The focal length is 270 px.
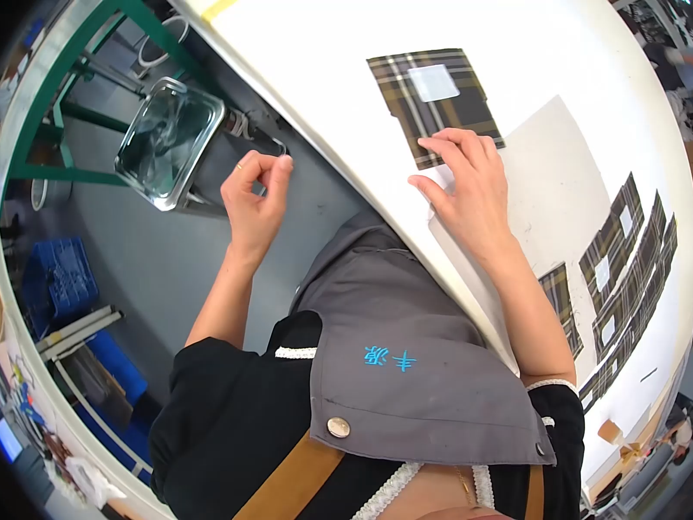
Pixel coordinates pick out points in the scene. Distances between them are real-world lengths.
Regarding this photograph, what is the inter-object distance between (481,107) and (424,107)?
86 millimetres

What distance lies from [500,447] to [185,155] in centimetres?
69.7

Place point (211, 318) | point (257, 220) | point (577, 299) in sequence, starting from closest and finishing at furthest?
point (257, 220), point (211, 318), point (577, 299)

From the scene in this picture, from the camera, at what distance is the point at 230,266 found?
0.960ft

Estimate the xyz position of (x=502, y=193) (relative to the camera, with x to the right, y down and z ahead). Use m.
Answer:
(0.162, -0.069, 0.237)

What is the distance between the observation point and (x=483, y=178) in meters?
0.221

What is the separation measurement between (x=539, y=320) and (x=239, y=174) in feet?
1.185

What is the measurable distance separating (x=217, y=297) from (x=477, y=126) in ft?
1.299

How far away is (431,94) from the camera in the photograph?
0.908 ft

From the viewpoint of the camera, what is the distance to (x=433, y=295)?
0.332 metres

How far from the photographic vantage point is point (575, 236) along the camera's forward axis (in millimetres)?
316

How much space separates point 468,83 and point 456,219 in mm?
210

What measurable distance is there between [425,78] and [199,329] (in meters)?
0.437

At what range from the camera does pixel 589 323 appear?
34.3 cm

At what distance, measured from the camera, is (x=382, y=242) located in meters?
0.491

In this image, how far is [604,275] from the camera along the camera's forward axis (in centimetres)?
32.7

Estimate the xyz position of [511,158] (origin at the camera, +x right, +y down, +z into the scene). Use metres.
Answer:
(0.223, -0.138, 0.294)

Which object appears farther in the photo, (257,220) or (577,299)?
(577,299)

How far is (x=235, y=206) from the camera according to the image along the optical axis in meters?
0.255

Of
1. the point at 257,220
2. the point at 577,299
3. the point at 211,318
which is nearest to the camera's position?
the point at 257,220

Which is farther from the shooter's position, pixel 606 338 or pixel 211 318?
pixel 606 338

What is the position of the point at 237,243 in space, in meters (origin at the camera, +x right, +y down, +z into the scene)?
(-0.125, -0.018, 0.287)
